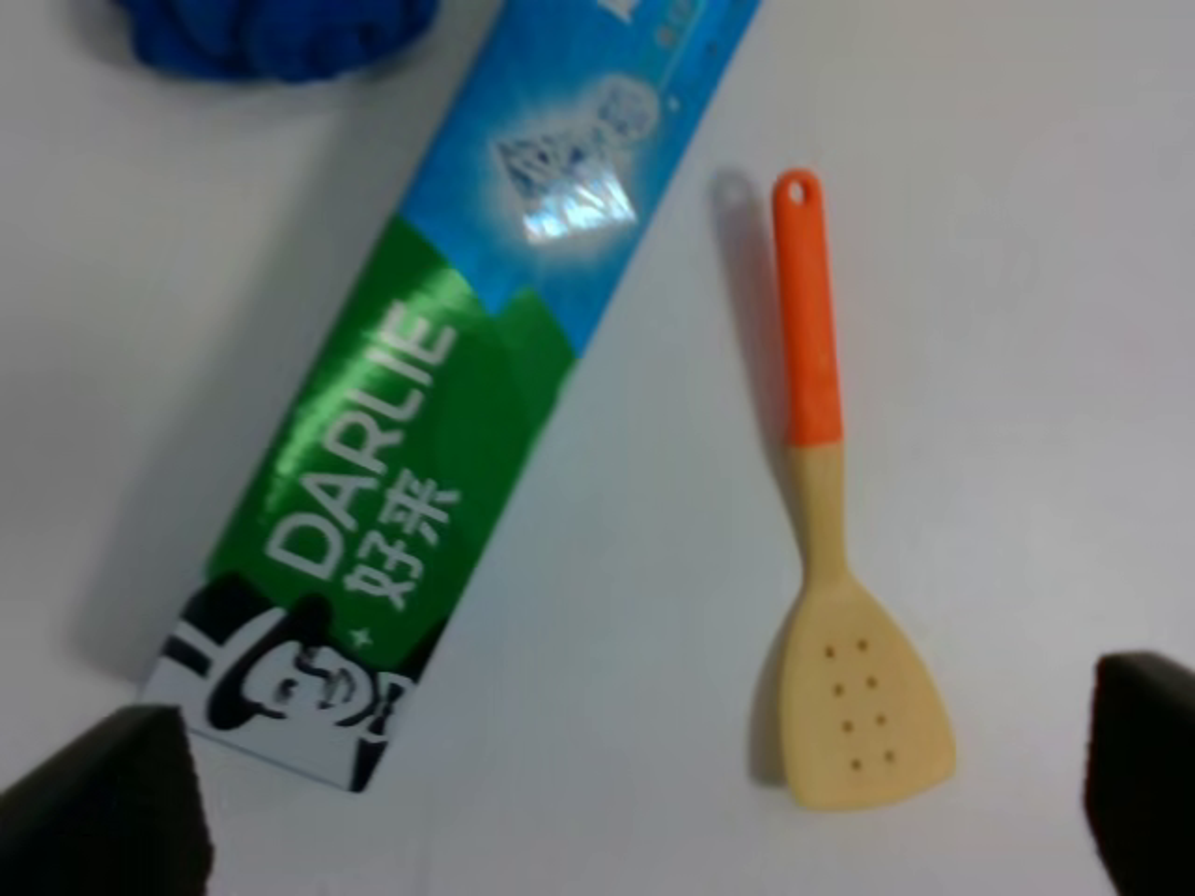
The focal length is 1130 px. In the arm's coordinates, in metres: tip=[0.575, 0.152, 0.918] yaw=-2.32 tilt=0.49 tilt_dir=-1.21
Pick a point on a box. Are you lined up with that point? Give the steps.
Box: at (449, 355)
Where the gripper would land: (462, 588)
Offset right in the picture ~ -0.007 m
Offset up in the picture ~ 0.056 m
Picture right, in the arm's axes = (cos(yaw), sin(yaw)) = (cos(-2.32), sin(-2.32)) = (-0.681, -0.732)
Picture up, in the arm's axes = (-sin(yaw), cos(yaw)) = (0.732, -0.681)
Move = offset right * picture right + offset up * picture up = -0.007 * (-0.681, -0.732) + 0.056 * (0.732, -0.681) = (0.046, -0.033) m
New position = tip + move = (0.575, 0.152) + (0.046, -0.033) = (0.621, 0.119) m
Distance to move = sqrt(0.046**2 + (-0.033)**2) = 0.057 m
Lined up (within 0.02 m)? 0.057 >= 0.02, so no
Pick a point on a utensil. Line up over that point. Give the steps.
Utensil: at (824, 521)
Where the gripper would land: (462, 588)
Offset right in the picture ~ 0.098 m
Offset up in the picture ~ 0.016 m
Picture right, in the arm's axes = (cos(yaw), sin(yaw)) = (cos(-2.32), sin(-2.32)) = (-0.681, -0.732)
Picture up, in the arm's axes = (-sin(yaw), cos(yaw)) = (0.732, -0.681)
Move = offset right * picture right + offset up * picture up = 0.098 * (-0.681, -0.732) + 0.016 * (0.732, -0.681) = (-0.055, -0.083) m
New position = tip + move = (0.575, 0.152) + (-0.055, -0.083) = (0.520, 0.069) m
Distance to move = sqrt((-0.055)**2 + (-0.083)**2) = 0.100 m
Lined up before moving (within 0.02 m)? 0.100 >= 0.02, so no
